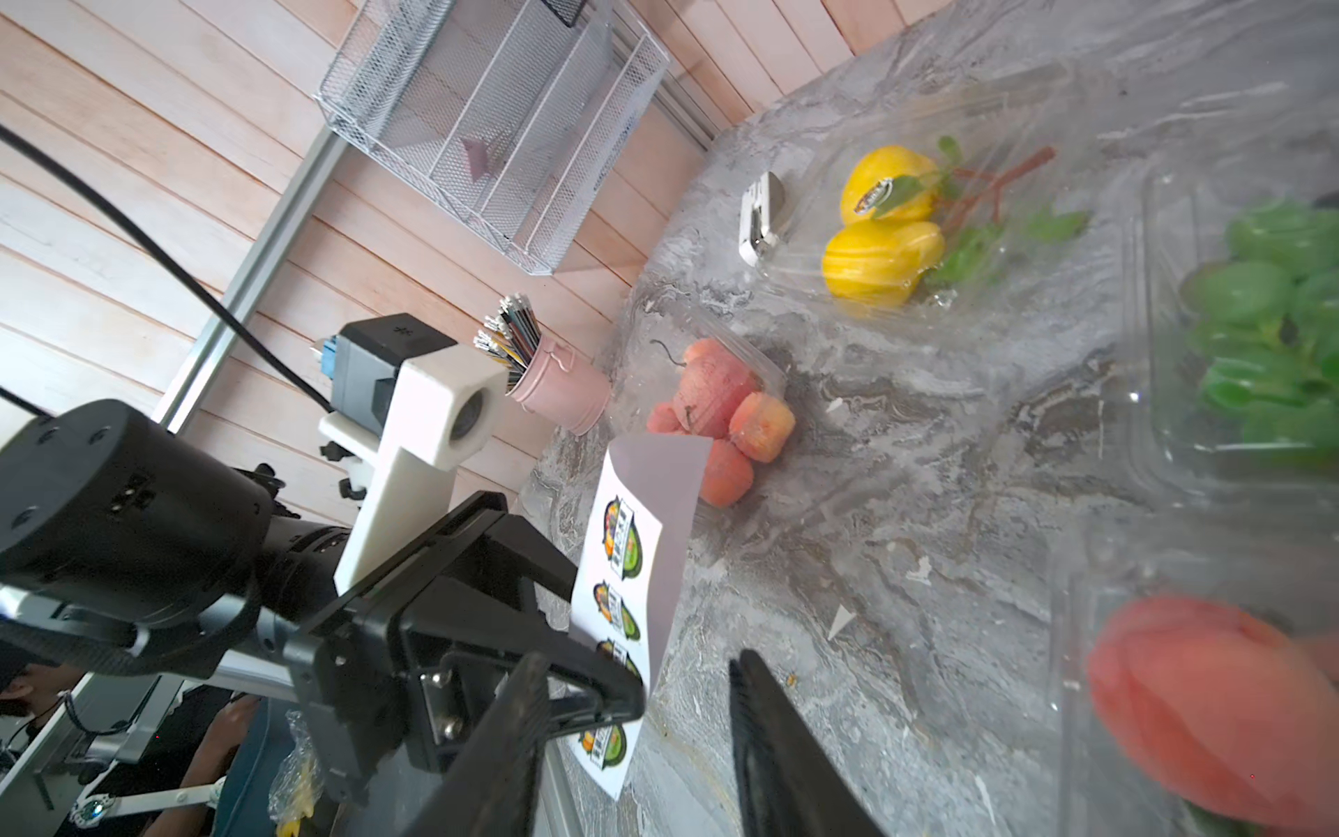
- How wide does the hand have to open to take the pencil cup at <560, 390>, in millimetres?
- 110 mm
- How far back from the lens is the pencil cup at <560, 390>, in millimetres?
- 595 mm
